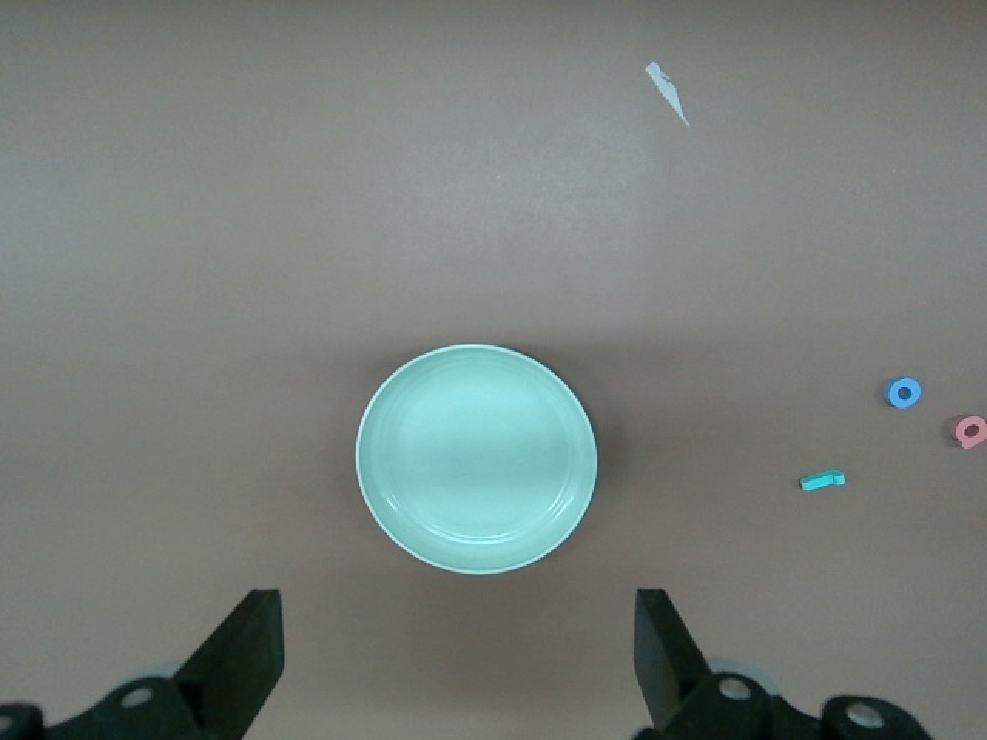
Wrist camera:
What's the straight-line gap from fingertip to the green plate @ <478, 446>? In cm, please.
34.7

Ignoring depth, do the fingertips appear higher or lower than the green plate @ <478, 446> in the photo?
lower

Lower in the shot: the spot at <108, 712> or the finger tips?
the spot at <108, 712>

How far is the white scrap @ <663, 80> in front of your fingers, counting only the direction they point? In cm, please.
31.0

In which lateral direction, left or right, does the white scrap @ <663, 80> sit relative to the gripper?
right

